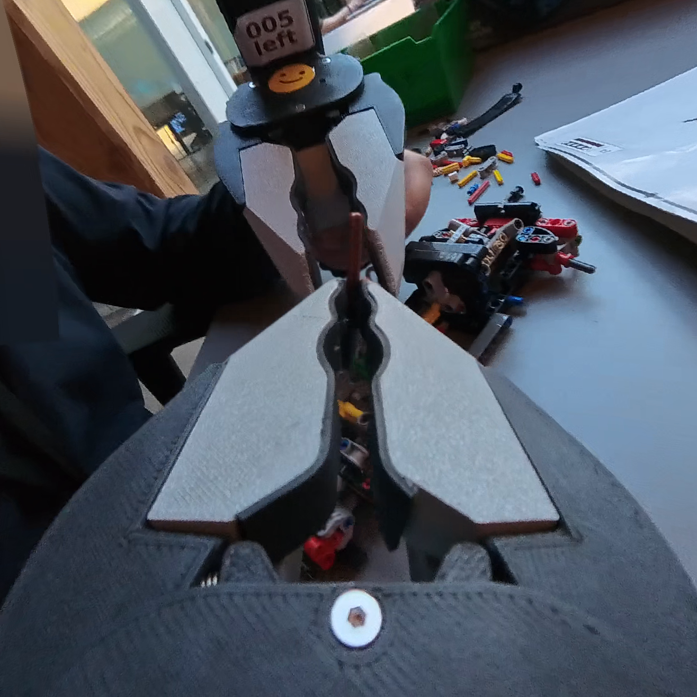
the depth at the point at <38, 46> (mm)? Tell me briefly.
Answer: The range from the camera to the point at <38, 46> is 801 millimetres.
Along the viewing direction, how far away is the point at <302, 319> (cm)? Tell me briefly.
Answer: The point at <302, 319> has a depth from the camera of 11 centimetres.
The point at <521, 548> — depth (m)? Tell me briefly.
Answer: From the lens, the point at <521, 548> is about 0.06 metres away.
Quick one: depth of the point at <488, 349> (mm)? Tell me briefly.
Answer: The z-distance from the camera to the point at <488, 349> is 233 millimetres.
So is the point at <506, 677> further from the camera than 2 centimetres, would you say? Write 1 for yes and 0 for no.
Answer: 1
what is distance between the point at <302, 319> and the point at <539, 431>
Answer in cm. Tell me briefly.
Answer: The straight-line distance between the point at <302, 319> and the point at <539, 431> is 6 centimetres.
